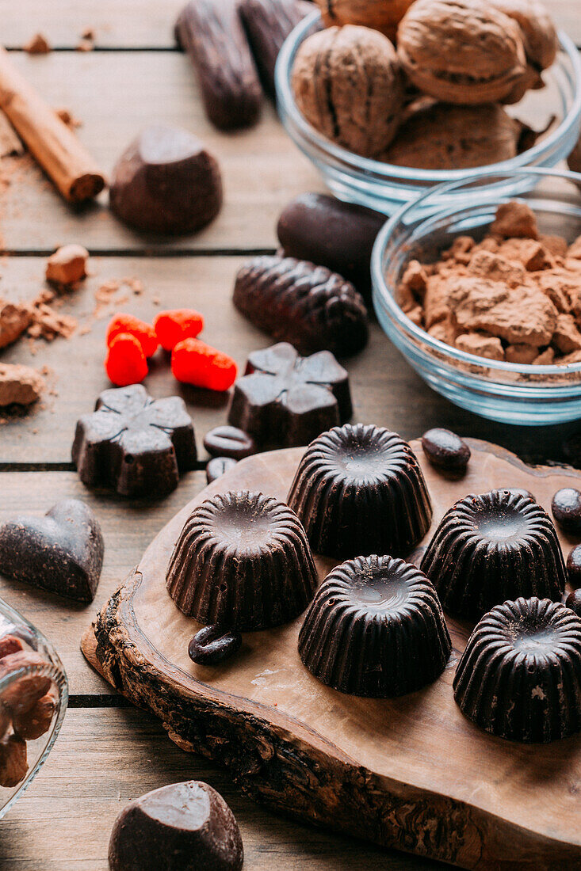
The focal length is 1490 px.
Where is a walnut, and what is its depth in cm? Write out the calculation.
Pixel: (454, 138)
Edges: (381, 155), (521, 129)
Apparent size = √((521 - 381)² + (155 - 129)²) = 142 px
Actual size ≈ 3.8 cm
Depth = focal length · actual size / apparent size = 1490 · 3.8 / 142 = 39.9 cm
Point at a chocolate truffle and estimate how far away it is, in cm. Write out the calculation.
Pixel: (375, 629)
Edges: (300, 633), (447, 629)
Apparent size = √((447 - 300)² + (633 - 629)²) = 147 px
Actual size ≈ 2.9 cm
Depth = focal length · actual size / apparent size = 1490 · 2.9 / 147 = 29.4 cm
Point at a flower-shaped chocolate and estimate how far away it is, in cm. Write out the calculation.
Pixel: (135, 443)
Edges: (72, 447), (194, 439)
Apparent size = √((194 - 72)² + (447 - 439)²) = 122 px
Actual size ≈ 2.9 cm
Depth = focal length · actual size / apparent size = 1490 · 2.9 / 122 = 35.4 cm
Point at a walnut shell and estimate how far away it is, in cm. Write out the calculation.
Pixel: (350, 87)
Edges: (324, 29), (379, 154)
Apparent size = √((379 - 324)² + (154 - 29)²) = 137 px
Actual size ≈ 3.5 cm
Depth = focal length · actual size / apparent size = 1490 · 3.5 / 137 = 38.1 cm
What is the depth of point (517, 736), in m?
0.289
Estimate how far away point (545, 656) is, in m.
0.287
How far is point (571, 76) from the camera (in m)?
0.428
